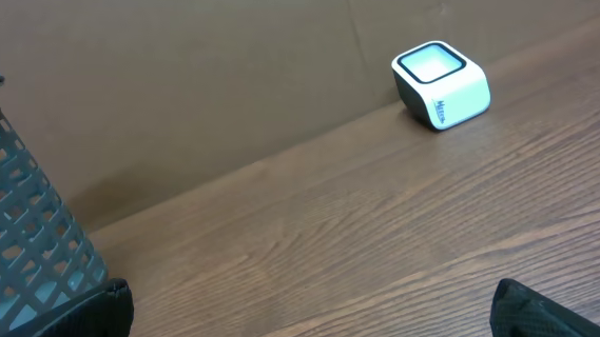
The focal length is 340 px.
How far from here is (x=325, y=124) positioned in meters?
0.633

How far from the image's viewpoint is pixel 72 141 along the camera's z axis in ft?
2.035

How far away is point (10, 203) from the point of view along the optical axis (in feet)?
1.039

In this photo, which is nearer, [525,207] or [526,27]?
[525,207]

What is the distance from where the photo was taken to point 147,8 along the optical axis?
53.3cm

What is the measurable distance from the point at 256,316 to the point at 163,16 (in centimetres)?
46.8

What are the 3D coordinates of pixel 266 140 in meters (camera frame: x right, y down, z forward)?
(-0.062, -0.052, 0.641)

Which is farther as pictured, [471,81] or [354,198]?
[471,81]

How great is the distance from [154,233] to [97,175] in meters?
0.202

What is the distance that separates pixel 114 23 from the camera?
1.769ft

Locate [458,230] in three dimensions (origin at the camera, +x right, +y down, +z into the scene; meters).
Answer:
(0.147, 0.057, 0.313)

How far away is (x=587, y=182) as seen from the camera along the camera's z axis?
11.77 inches

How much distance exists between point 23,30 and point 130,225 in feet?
1.139

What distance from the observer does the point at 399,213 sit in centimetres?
36.5

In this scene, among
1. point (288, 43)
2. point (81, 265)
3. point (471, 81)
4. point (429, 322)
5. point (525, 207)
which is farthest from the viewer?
point (288, 43)

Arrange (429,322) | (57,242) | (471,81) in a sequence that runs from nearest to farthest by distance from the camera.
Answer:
(429,322) < (57,242) < (471,81)

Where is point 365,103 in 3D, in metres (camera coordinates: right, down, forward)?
(0.118, -0.117, 0.619)

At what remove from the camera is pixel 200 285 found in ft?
1.288

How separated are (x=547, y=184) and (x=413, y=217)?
127 millimetres

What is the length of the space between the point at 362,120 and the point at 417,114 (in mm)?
113

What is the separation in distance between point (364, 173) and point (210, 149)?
31.4 centimetres

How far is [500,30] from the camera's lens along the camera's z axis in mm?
584

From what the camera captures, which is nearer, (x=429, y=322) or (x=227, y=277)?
(x=429, y=322)
